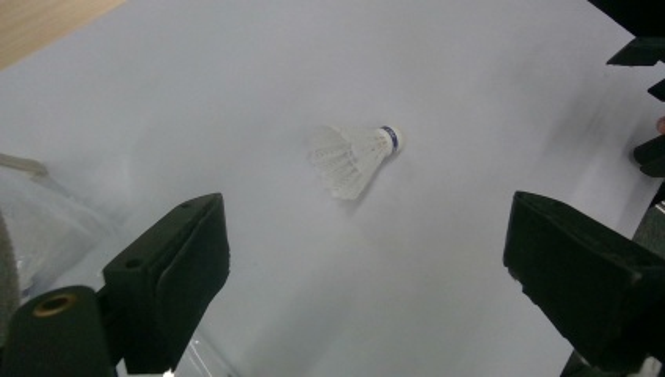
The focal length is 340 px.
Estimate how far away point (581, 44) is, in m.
0.391
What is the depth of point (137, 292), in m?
0.061
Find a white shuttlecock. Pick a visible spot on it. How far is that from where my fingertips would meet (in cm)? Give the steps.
Where the fingertips would meet: pixel (362, 211), depth ≈ 11.4 cm
White shuttlecock: pixel (350, 153), depth ≈ 30.0 cm
Ahead = object depth - fingertip depth = 30.0 - 11.4 = 18.6 cm
Right of the fingertips ≈ 0.6 cm
Down from the fingertips ≈ -3.9 cm
Straight-line distance = √(ahead² + right² + down²) = √(18.6² + 0.6² + (-3.9)²) = 19.0 cm
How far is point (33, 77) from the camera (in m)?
0.274
